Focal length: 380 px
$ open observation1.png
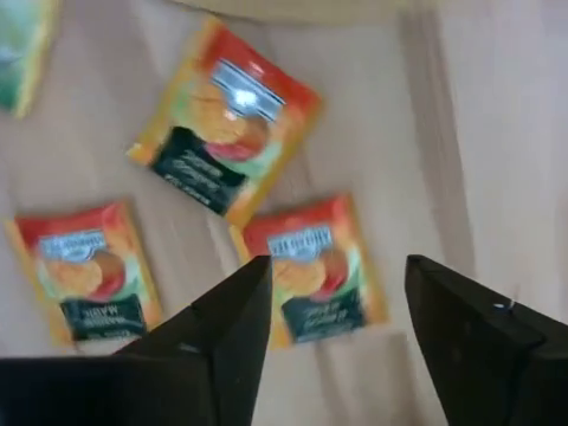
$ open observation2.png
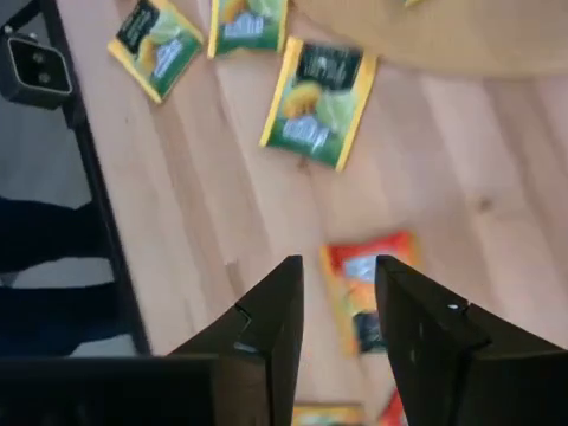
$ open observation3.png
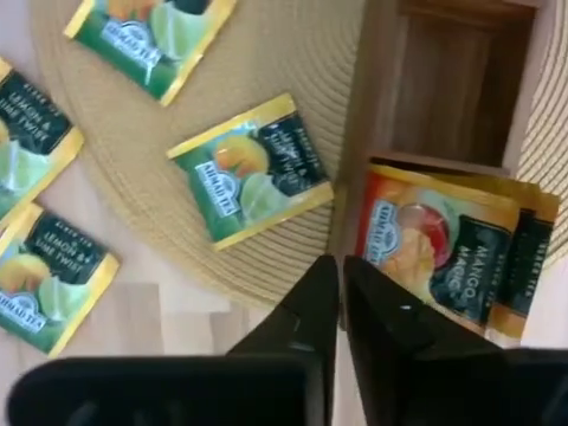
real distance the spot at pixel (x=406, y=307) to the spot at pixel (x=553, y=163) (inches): 8
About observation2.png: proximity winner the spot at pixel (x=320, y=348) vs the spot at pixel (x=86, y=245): spot at pixel (x=320, y=348)
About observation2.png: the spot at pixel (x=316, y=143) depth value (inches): 10
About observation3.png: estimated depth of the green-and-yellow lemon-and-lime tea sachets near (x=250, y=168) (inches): 9
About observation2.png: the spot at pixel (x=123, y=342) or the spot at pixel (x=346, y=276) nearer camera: spot at pixel (x=346, y=276)
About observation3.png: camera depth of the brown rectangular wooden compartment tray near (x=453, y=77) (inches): 8
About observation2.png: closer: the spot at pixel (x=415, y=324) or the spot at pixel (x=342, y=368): spot at pixel (x=415, y=324)
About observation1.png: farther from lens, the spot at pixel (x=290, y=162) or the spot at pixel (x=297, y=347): spot at pixel (x=297, y=347)
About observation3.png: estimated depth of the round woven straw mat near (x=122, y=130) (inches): 9
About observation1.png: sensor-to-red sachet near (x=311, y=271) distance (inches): 8
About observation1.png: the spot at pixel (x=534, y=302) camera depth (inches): 8
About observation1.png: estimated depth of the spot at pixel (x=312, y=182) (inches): 8
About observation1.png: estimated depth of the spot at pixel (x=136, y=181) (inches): 8
